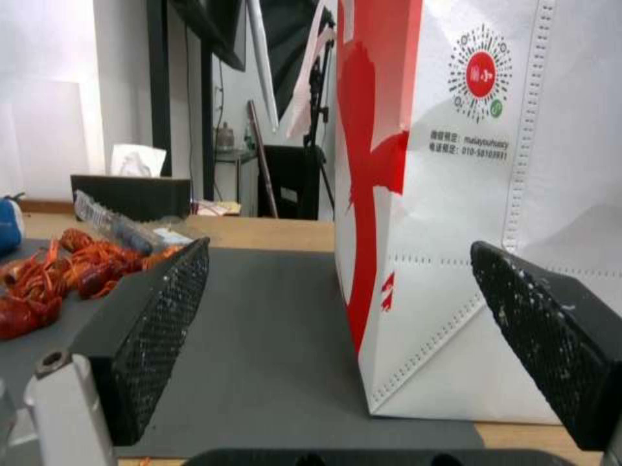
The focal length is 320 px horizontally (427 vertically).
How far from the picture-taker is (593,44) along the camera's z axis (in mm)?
193

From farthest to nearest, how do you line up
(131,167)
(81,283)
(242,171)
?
(242,171)
(131,167)
(81,283)

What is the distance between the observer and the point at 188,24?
1.013 m

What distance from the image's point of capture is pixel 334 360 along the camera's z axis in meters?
0.306

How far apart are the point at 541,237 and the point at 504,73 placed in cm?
8.7

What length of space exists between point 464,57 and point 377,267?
0.118m

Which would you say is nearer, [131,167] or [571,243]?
[571,243]

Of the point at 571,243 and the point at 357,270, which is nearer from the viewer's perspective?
the point at 571,243

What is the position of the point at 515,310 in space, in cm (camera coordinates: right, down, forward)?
(6.5, 1.9, 10.0)

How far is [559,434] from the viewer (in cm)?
22.2

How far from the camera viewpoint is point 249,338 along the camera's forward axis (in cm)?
33.8

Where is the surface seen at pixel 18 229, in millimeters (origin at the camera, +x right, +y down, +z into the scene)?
(-485, -2, 509)

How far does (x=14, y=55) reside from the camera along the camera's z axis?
29.23 inches

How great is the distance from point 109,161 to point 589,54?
94.7 centimetres

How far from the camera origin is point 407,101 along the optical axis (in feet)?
0.654

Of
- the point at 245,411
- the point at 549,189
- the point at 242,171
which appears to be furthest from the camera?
the point at 242,171

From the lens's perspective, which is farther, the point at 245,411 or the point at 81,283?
the point at 81,283

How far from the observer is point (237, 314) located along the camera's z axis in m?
0.379

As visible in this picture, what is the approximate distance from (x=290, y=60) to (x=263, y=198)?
5.338ft

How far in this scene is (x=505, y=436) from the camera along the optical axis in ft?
0.729

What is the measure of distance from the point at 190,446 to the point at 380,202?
7.30 inches

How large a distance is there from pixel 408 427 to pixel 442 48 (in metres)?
0.197

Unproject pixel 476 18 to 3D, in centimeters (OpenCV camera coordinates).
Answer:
(10.1, -9.8, 19.0)
